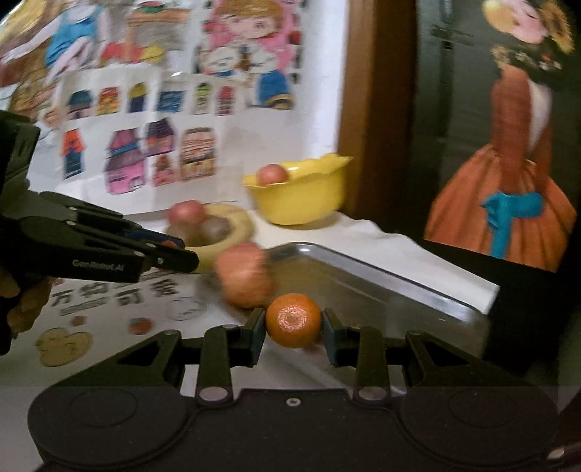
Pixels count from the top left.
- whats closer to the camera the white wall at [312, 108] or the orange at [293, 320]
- I'd say the orange.
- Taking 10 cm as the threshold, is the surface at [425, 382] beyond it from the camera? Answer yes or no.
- No
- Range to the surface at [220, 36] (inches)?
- 15.3 in.
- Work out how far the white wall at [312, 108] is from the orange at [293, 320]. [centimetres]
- 62.2 cm or so.
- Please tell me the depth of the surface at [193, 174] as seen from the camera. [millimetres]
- Estimated at 477 mm.
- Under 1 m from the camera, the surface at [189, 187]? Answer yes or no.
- Yes
